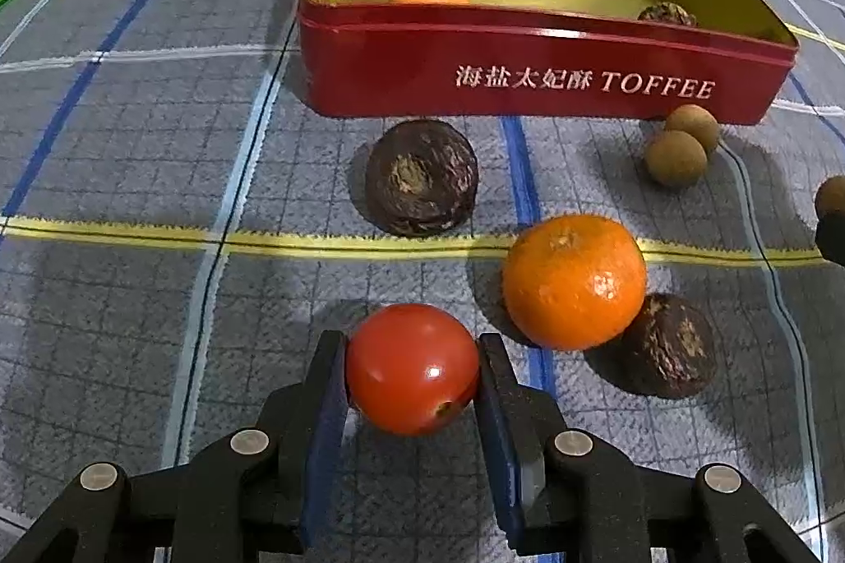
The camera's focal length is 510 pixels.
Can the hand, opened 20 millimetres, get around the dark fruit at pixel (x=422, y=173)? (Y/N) N
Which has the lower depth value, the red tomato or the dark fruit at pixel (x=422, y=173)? the red tomato
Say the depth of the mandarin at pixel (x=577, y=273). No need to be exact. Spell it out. one hundred twenty-six millimetres
